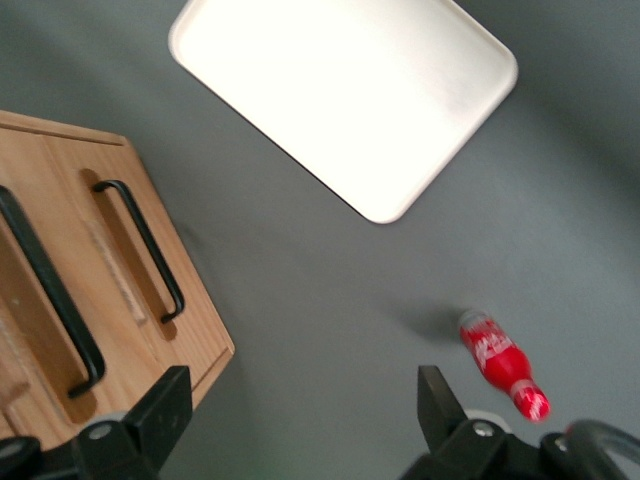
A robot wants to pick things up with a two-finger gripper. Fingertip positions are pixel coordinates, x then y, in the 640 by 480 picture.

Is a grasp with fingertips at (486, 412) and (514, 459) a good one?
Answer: No

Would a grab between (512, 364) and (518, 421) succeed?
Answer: Yes

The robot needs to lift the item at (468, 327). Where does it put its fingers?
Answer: [[483, 390], [563, 380]]

